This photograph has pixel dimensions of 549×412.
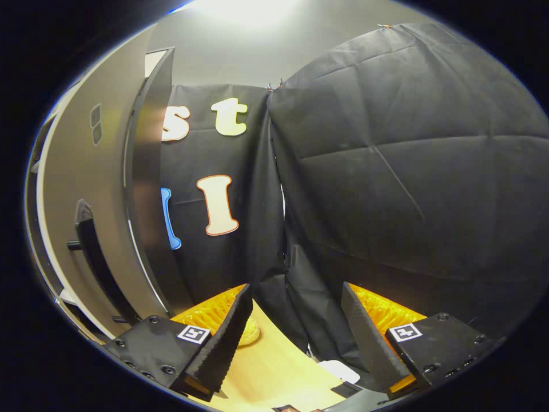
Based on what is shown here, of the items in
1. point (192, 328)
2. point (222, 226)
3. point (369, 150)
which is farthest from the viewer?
point (222, 226)

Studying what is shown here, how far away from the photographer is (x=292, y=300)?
87.9 centimetres

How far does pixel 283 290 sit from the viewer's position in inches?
35.45

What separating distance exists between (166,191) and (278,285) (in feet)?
2.500

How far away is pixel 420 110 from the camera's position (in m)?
0.273

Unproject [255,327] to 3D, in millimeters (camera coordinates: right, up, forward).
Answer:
(-82, -472, 508)

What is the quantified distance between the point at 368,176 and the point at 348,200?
11.1cm

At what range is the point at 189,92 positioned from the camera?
29.46 inches

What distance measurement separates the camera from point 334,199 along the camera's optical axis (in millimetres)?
589

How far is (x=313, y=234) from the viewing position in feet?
2.492

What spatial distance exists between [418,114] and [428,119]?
30 millimetres

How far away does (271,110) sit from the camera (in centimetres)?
93.7

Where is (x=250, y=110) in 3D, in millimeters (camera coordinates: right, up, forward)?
(-154, 626, 937)

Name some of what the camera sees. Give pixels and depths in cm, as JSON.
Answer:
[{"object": "black cloth wall", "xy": [415, 171], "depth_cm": 32.2}]

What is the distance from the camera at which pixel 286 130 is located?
2.658 feet

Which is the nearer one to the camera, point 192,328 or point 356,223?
point 192,328

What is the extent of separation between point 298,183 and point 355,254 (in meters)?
0.420

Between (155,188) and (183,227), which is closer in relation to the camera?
(155,188)
